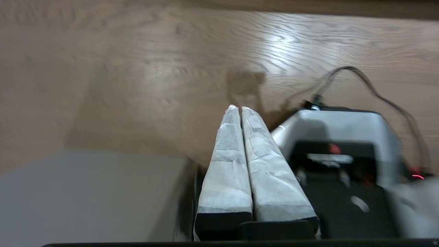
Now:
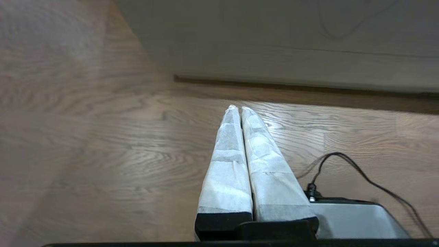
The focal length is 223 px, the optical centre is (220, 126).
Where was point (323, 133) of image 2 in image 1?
[337, 47]
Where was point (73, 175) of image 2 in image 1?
[100, 88]
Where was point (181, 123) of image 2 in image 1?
[195, 37]
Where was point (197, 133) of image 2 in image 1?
[210, 47]
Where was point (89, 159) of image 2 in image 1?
[112, 74]
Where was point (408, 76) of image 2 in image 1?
out of view
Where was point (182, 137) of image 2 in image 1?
[196, 51]
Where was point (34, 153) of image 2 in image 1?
[62, 69]
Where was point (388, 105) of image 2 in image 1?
[417, 13]
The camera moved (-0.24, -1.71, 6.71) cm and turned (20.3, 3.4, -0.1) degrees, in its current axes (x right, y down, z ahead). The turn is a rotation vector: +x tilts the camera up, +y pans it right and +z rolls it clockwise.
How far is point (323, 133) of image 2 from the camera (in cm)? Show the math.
In image 1: (337, 47)
Lens distortion: small
Corrected for the turn = (337, 47) rotated by (-20.3, -3.4, 0.1) degrees = (315, 130)
Disparity in x = 315 - 323 = -8 px, too small to triangulate
Estimated depth ~ 90.3 cm
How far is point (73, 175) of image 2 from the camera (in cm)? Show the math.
In image 1: (100, 88)
Lens distortion: small
Corrected for the turn = (100, 88) rotated by (-20.3, -3.4, 0.1) degrees = (82, 168)
Disparity in x = 82 - 73 = 9 px, too small to triangulate
Estimated depth ~ 85.5 cm
